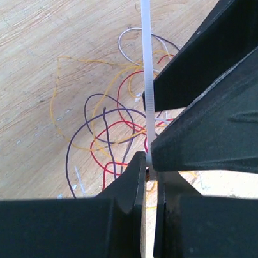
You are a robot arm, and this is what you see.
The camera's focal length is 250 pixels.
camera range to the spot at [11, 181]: 35 centimeters
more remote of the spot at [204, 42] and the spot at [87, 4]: The spot at [87, 4]
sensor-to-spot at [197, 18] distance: 44 centimeters
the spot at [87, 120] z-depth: 38 centimeters
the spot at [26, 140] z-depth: 37 centimeters
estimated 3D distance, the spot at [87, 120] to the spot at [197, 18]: 27 centimeters
